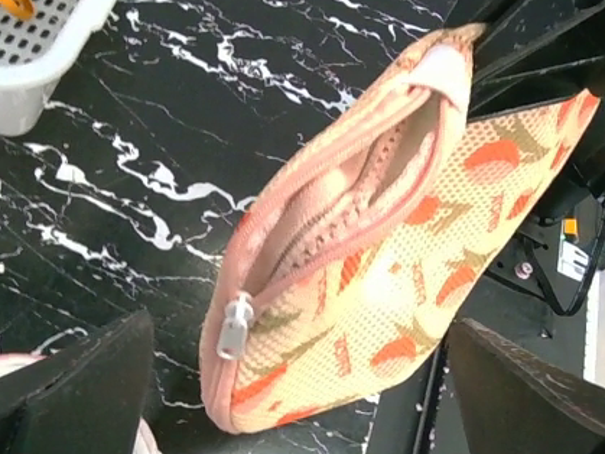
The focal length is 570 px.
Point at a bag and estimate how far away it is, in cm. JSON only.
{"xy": [377, 223], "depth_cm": 14.6}
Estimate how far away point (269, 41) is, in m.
0.493
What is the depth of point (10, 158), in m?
0.371
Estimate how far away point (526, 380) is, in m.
0.100
